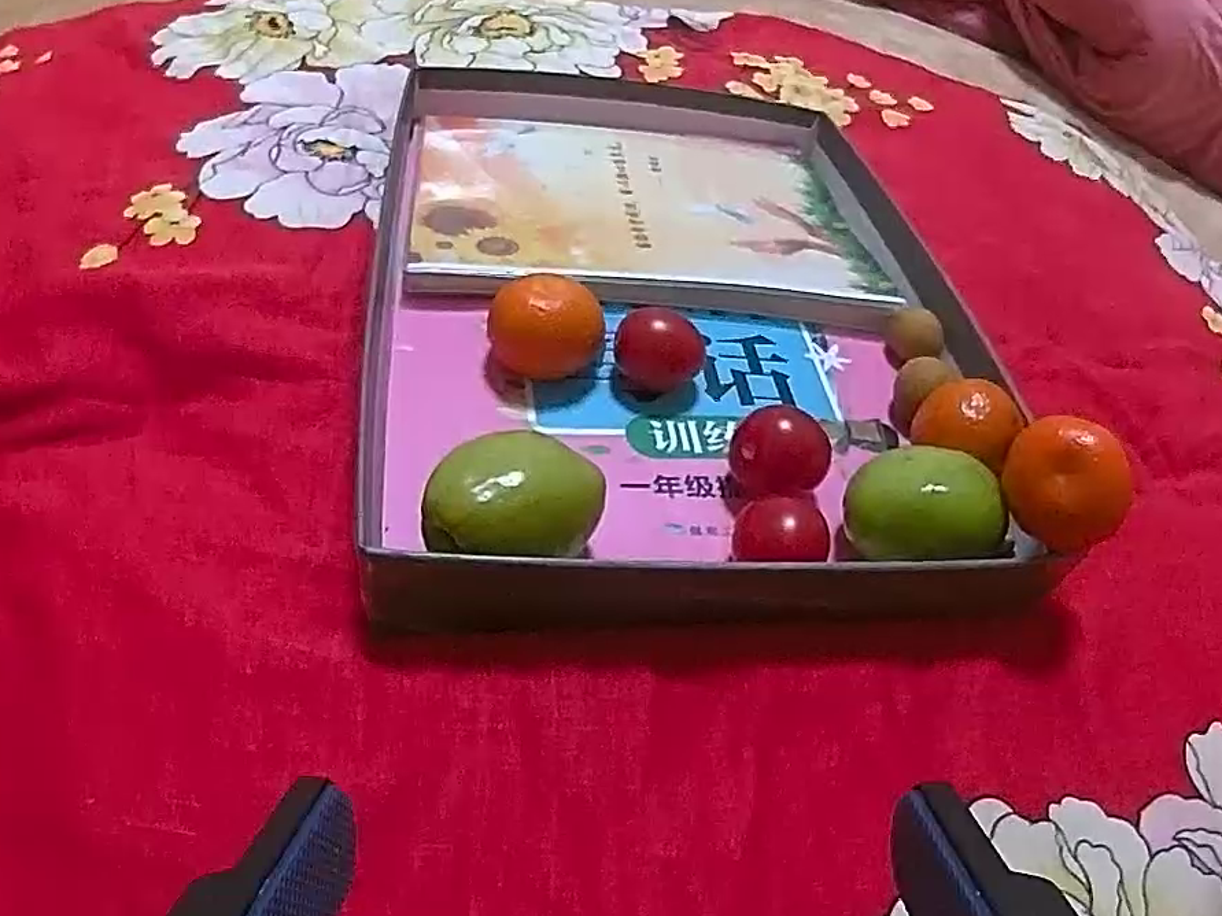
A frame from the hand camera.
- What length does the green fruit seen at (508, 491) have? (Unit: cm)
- My estimate is 4.7 cm.
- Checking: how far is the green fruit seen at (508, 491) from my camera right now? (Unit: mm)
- That's 206 mm.
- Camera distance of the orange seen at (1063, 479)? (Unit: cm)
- About 22.4 cm.
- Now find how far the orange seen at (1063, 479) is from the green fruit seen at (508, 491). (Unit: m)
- ~0.158 m
